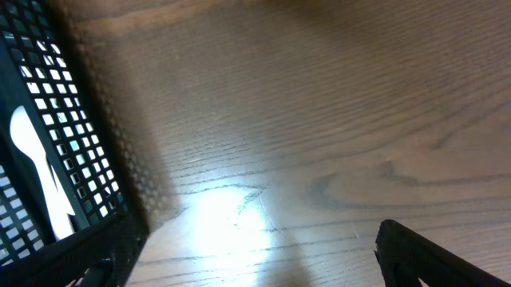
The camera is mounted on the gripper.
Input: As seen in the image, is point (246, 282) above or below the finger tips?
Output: Below.
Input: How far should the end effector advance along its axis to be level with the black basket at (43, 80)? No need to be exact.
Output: About 5 in.
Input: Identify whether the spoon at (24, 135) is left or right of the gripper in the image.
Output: Left.
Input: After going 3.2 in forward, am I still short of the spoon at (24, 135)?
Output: Yes.
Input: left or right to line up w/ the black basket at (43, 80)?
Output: Left.
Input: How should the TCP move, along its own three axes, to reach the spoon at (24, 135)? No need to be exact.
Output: Left: 9 in, down: 1 in, forward: 6 in.
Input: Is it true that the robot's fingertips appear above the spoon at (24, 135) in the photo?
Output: No.
